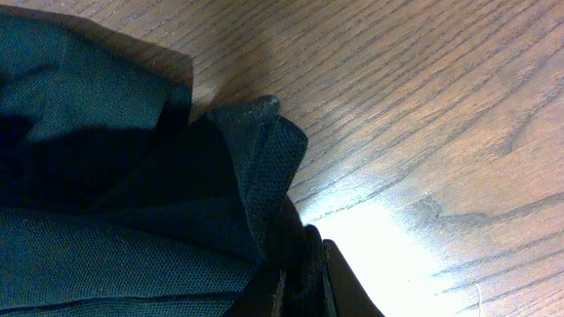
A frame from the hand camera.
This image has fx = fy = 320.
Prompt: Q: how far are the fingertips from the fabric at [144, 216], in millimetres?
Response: My estimate: 88 millimetres.

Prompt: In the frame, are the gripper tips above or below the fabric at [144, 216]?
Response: In the frame, the gripper tips are below the fabric at [144, 216].

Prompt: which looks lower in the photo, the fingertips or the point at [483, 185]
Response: The fingertips are lower in the photo.

